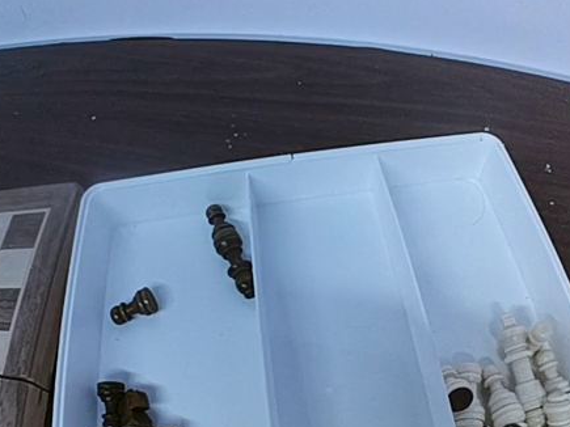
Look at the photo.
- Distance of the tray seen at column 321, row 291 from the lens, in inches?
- That's 9.9 inches.
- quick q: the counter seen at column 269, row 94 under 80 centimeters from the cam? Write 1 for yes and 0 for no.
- 1
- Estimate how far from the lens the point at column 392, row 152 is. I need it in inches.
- The depth is 10.6 inches.
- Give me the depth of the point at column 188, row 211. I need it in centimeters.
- 28.9 centimeters.
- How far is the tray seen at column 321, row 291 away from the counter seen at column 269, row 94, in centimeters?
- Close to 19.3 centimeters.
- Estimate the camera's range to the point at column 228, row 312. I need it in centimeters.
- Around 24.8 centimeters.
